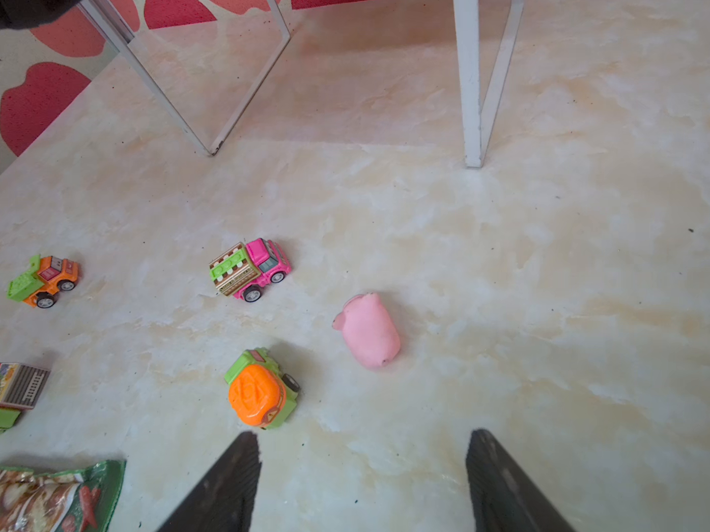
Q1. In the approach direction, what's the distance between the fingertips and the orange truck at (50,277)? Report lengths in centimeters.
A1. About 21.9 cm.

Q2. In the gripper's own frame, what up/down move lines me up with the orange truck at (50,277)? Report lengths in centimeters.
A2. 7.7 cm down.

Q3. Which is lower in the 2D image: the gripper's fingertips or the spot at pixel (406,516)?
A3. The spot at pixel (406,516).

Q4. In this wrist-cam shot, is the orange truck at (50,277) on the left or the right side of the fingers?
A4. Left.

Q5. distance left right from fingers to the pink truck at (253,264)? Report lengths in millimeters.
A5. 74 mm to the left.

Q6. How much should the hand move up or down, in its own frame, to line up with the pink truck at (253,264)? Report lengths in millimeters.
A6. 30 mm down.

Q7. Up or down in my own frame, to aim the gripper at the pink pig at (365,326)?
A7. Down.

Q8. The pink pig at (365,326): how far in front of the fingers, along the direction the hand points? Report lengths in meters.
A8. About 0.098 m.

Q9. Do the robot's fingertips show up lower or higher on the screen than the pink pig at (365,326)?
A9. Lower.

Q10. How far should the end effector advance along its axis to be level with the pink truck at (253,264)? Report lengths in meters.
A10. About 0.154 m.

